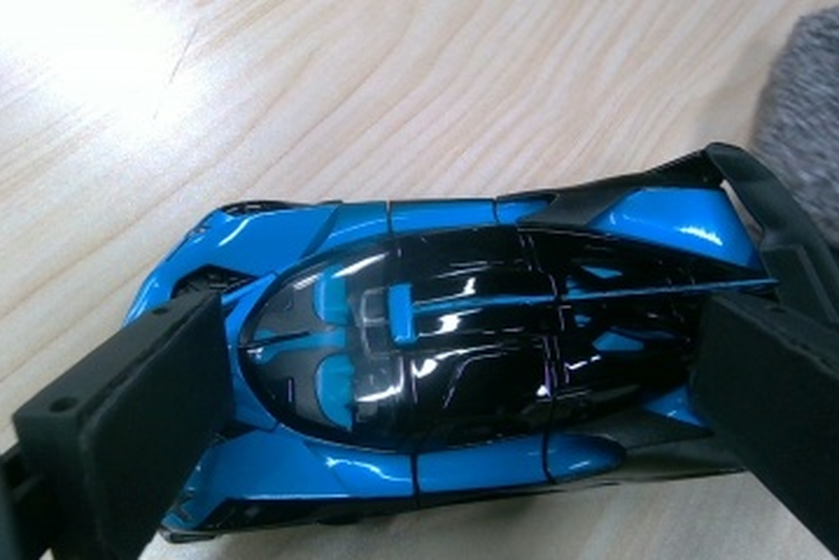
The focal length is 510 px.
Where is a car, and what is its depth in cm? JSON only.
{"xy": [462, 332], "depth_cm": 8.8}
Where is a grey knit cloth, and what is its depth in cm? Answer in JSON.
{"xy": [830, 120], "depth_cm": 15.0}
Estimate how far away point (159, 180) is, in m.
0.14
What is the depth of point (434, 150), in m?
0.15
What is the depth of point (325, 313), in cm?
9.8
